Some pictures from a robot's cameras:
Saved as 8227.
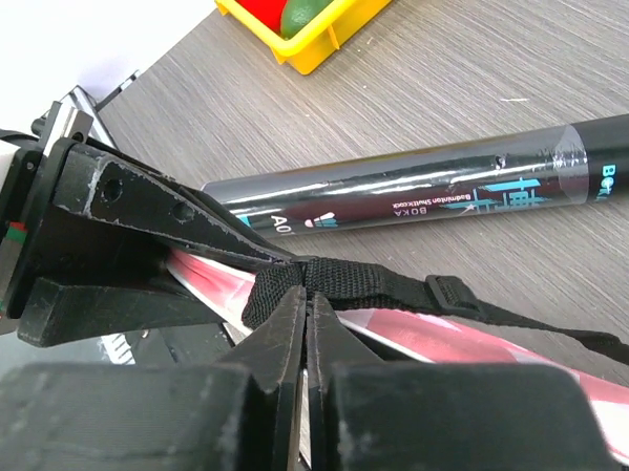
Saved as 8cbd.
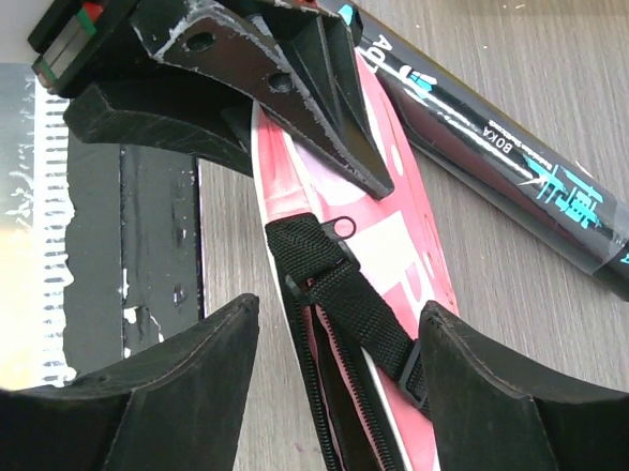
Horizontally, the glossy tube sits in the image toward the right.
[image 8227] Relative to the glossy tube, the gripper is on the left.
